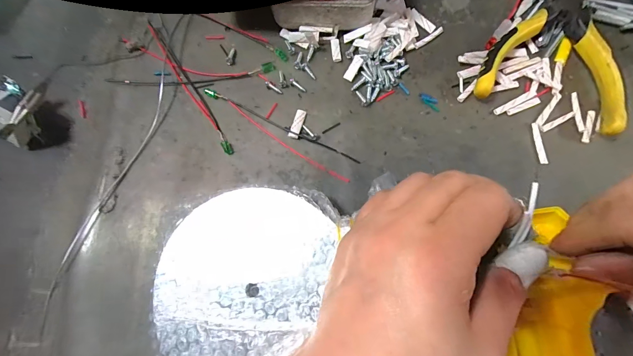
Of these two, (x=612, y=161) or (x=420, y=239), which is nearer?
(x=420, y=239)

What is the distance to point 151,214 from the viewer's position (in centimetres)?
21.1

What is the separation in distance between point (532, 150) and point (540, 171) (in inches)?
0.62

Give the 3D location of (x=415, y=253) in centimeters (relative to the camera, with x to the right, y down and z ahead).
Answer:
(3.8, 2.9, 12.1)

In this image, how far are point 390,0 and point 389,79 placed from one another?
6.9 centimetres

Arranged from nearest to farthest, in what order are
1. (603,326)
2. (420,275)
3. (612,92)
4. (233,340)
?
(420,275)
(233,340)
(603,326)
(612,92)

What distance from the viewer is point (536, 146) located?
0.22 meters

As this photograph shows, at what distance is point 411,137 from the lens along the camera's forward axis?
22.5 cm

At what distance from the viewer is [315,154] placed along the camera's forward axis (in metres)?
0.22

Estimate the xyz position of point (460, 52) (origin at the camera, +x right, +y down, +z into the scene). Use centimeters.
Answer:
(11.1, -9.6, 24.0)

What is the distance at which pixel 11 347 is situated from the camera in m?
0.19

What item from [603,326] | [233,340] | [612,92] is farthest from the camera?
[612,92]

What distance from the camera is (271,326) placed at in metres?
0.17

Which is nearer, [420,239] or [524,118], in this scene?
[420,239]

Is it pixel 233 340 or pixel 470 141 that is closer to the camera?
pixel 233 340

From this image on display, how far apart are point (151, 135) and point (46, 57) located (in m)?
0.12

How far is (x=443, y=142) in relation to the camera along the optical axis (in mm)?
224

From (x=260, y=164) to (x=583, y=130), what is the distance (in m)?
0.23

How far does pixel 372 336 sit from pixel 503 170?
0.16m

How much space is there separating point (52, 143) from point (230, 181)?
13.2 cm

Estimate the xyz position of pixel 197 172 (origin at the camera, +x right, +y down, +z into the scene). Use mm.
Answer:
(-84, -4, 220)

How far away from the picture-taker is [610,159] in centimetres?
21.9

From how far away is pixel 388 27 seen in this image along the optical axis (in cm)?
23.6
